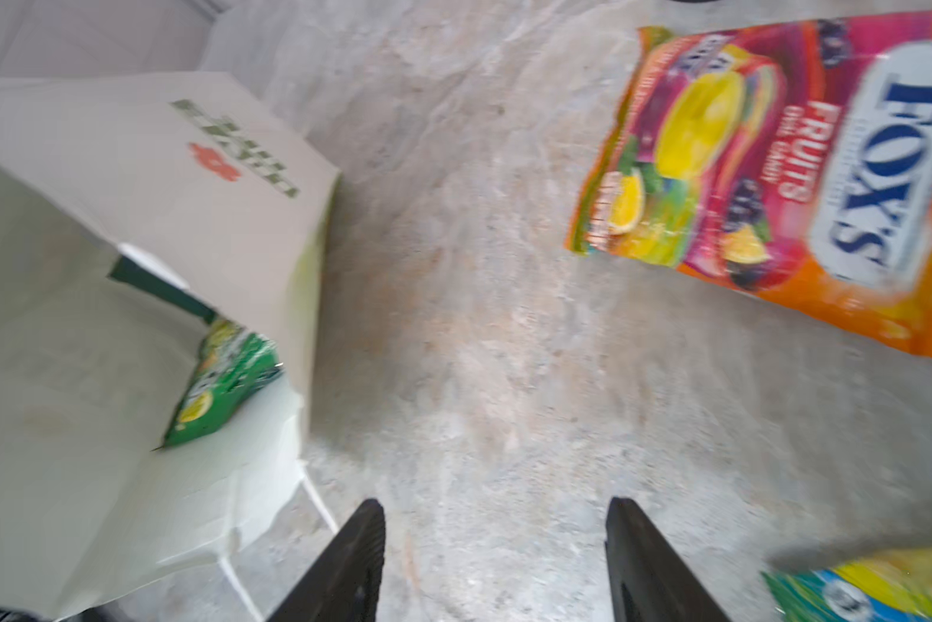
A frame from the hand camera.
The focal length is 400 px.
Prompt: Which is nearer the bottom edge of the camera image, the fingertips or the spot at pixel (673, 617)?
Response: the spot at pixel (673, 617)

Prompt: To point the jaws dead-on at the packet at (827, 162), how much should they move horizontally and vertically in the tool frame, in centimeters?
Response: right 14.4, up 5.8

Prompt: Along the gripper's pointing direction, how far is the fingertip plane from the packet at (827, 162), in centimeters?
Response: 11.1

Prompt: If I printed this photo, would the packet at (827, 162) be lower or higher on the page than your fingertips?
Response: higher

